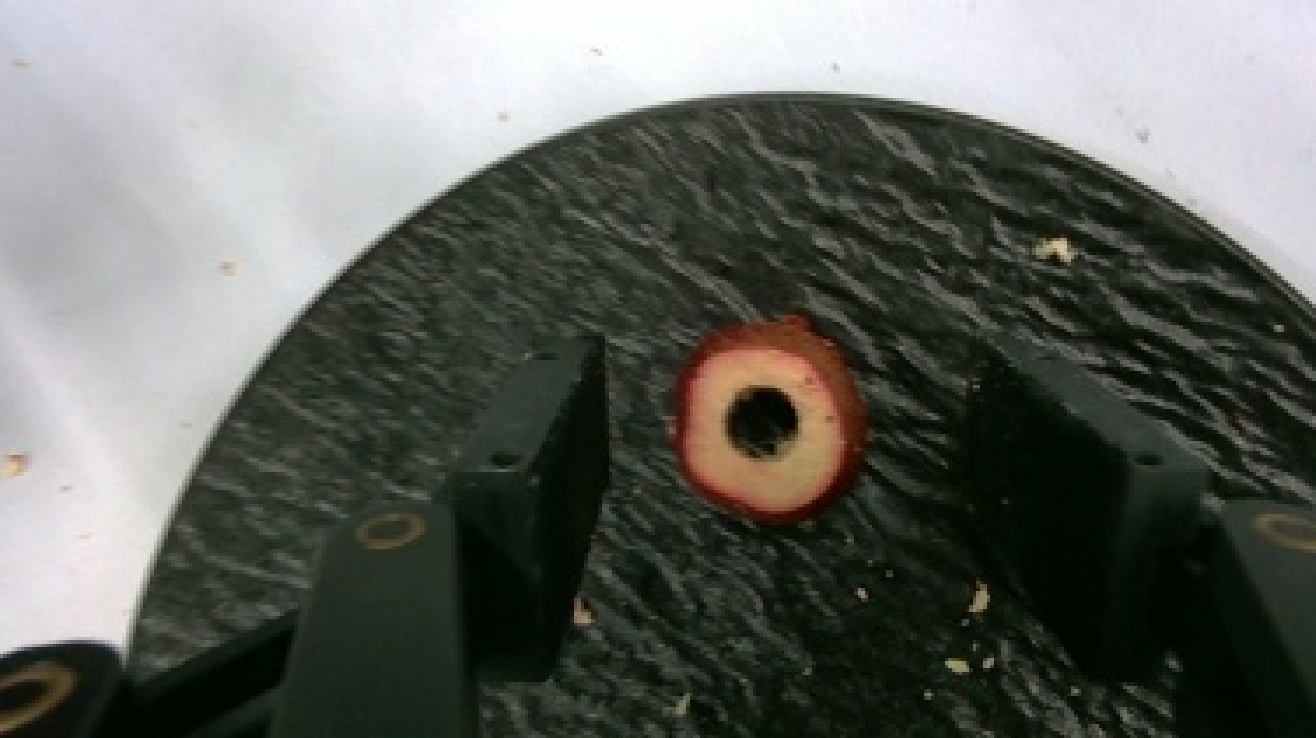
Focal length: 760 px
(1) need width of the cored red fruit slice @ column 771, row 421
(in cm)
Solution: Just about 2.9 cm.
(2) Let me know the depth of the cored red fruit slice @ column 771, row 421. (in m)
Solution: It's about 0.113 m away.
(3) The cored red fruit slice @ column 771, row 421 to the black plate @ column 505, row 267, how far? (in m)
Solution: Around 0.055 m.
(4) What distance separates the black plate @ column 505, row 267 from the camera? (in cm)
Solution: It's about 13.3 cm away.
